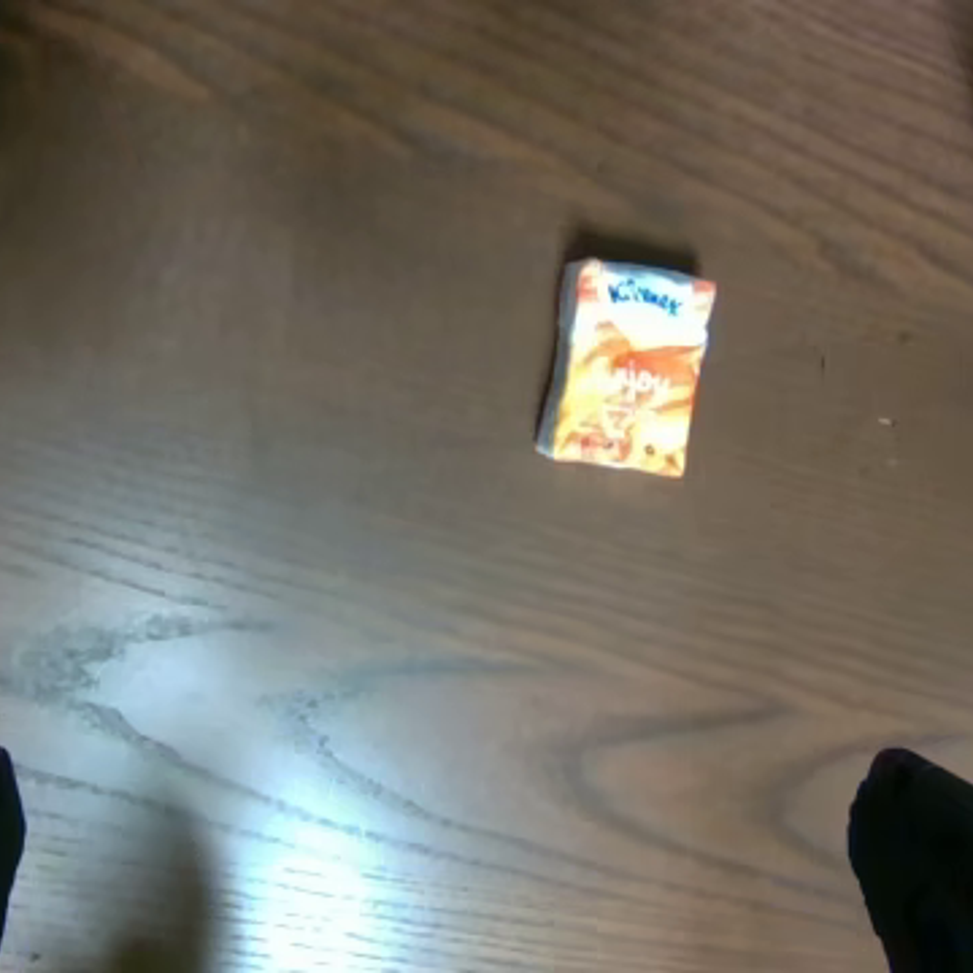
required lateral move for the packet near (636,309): right
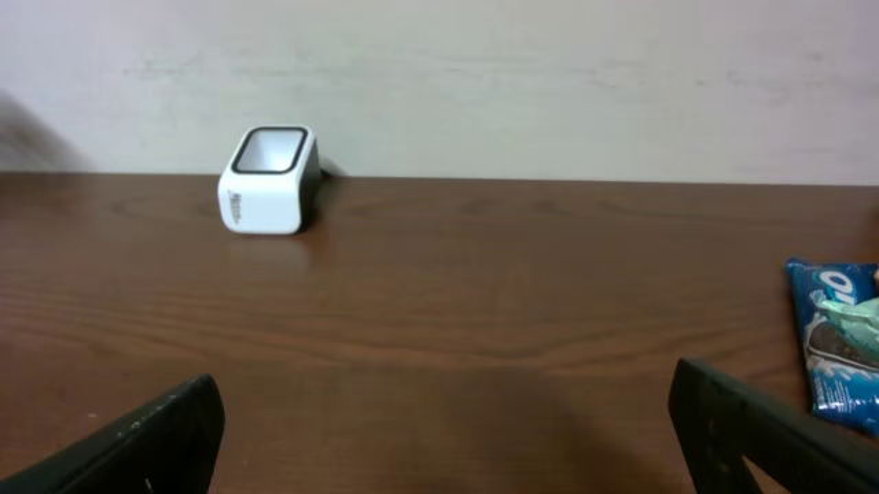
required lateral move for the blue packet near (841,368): right
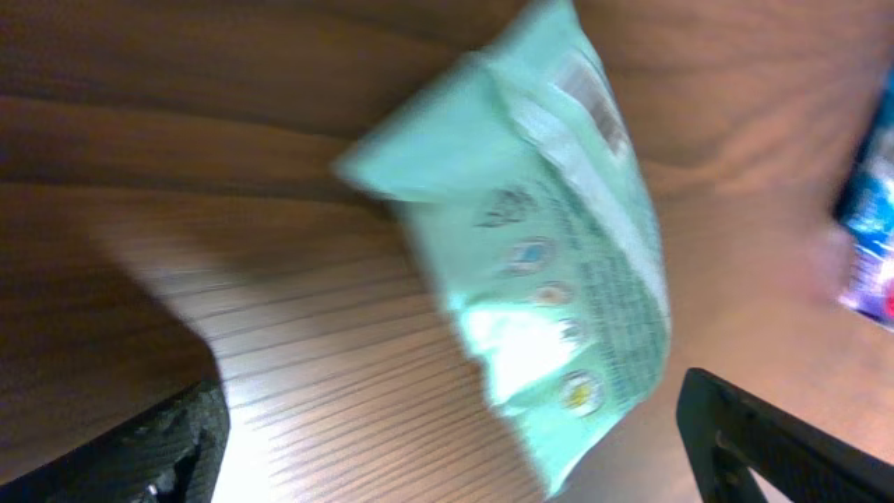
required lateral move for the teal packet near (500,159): right
